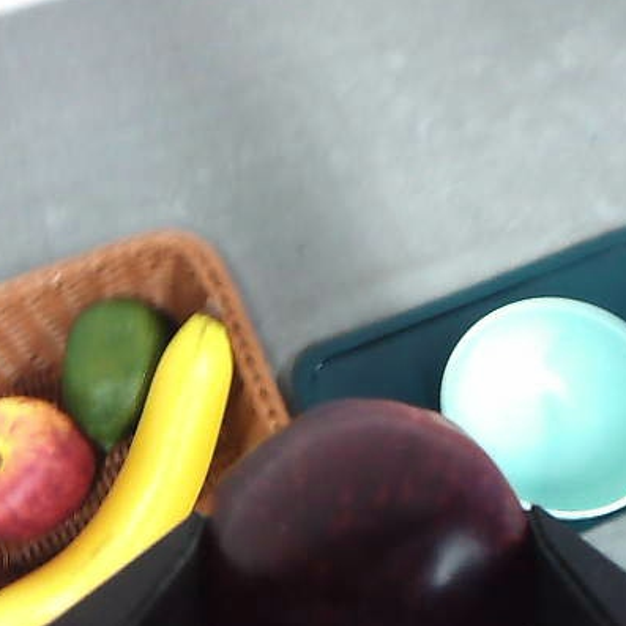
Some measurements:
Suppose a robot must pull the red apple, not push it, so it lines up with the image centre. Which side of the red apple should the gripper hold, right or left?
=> right
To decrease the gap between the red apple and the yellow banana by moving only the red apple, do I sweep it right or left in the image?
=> right
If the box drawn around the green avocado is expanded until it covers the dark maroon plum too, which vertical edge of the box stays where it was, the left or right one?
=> left
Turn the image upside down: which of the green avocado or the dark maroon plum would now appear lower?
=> the green avocado
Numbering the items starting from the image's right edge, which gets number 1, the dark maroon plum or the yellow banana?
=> the dark maroon plum
